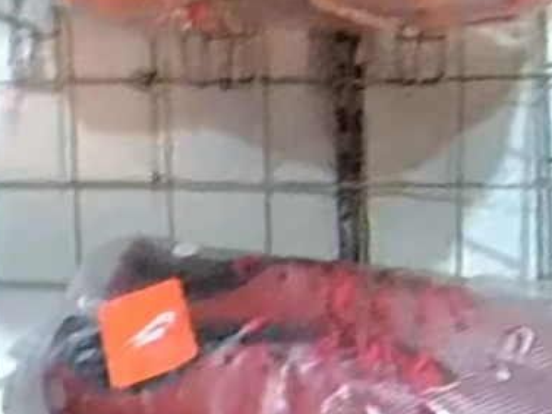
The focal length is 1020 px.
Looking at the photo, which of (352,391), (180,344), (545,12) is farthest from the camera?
(545,12)

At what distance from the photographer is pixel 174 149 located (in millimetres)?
588

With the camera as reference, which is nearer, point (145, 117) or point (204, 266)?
point (204, 266)

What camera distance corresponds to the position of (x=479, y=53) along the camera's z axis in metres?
0.549

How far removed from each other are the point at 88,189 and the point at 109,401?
0.185 meters

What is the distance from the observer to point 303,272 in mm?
487

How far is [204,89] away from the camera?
57.8cm

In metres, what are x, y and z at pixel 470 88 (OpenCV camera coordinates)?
(0.104, -0.064, 0.552)

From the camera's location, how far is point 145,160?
23.31 inches

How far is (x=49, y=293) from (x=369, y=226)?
194 millimetres

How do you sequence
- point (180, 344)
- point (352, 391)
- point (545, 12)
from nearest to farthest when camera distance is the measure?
point (352, 391), point (180, 344), point (545, 12)

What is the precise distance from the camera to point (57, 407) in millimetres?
467

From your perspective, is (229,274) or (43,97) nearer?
(229,274)

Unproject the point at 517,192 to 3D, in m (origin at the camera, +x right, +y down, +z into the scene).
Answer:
(0.135, -0.008, 0.578)

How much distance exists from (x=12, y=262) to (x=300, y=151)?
0.608ft

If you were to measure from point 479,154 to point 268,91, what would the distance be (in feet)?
0.401

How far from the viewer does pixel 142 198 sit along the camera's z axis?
1.951 feet

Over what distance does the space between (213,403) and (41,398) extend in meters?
0.094

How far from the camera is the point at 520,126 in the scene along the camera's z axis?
570 millimetres

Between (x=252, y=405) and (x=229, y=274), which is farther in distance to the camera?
(x=229, y=274)

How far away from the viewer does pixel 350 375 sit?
43.0 cm

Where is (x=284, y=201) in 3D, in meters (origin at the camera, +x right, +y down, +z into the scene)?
(0.005, -0.003, 0.586)

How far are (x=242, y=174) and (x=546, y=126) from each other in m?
0.170
